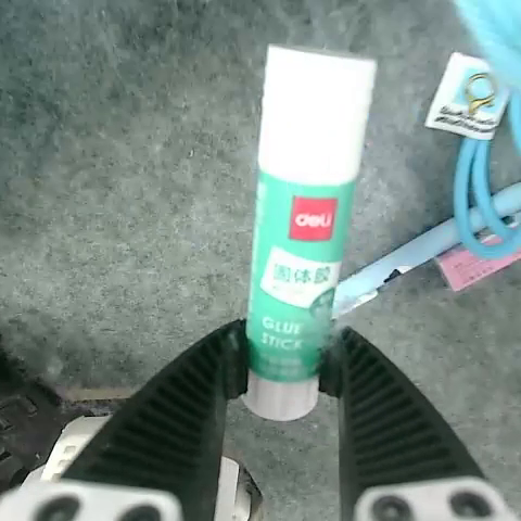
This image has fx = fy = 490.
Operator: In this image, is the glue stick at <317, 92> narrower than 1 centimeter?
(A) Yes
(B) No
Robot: B
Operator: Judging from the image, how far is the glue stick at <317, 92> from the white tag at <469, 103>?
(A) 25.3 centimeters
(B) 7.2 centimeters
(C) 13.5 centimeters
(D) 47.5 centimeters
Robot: C
